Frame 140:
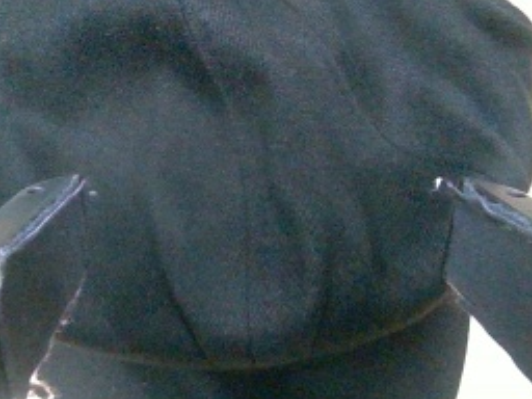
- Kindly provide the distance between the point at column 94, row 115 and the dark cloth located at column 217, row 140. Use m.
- 0.038 meters
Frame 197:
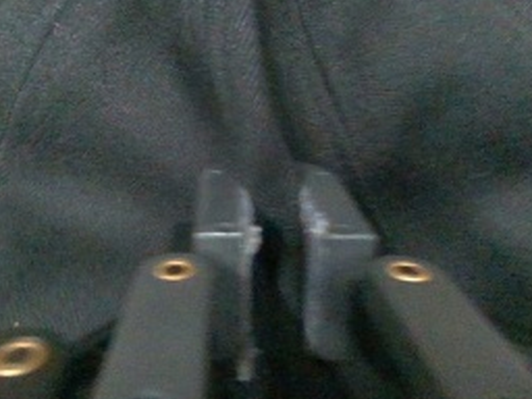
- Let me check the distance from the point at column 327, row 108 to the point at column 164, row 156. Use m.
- 0.046 meters
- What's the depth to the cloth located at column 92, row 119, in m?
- 0.117 meters
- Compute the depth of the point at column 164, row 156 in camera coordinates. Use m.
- 0.120 meters
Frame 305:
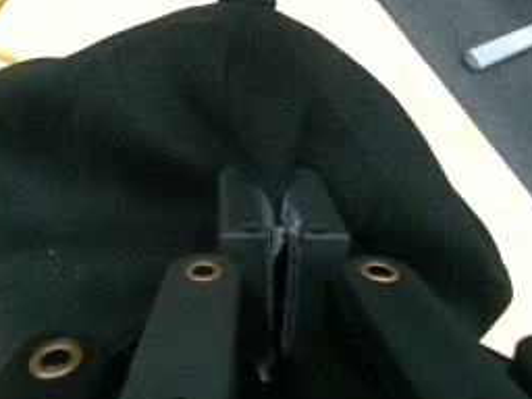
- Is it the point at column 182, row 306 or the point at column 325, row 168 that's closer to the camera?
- The point at column 182, row 306
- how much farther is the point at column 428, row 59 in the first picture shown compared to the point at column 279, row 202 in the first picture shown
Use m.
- 0.026 meters
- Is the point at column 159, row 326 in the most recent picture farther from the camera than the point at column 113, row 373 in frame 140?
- No
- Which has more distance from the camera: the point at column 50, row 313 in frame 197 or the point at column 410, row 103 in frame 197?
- The point at column 410, row 103 in frame 197
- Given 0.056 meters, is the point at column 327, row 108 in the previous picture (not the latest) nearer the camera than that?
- No
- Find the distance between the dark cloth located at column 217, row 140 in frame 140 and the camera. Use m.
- 0.127 meters
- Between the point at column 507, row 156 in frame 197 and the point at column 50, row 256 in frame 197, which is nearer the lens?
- The point at column 50, row 256 in frame 197
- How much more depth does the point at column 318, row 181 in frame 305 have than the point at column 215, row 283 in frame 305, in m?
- 0.034 meters
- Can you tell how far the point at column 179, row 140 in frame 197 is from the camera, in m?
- 0.122 meters
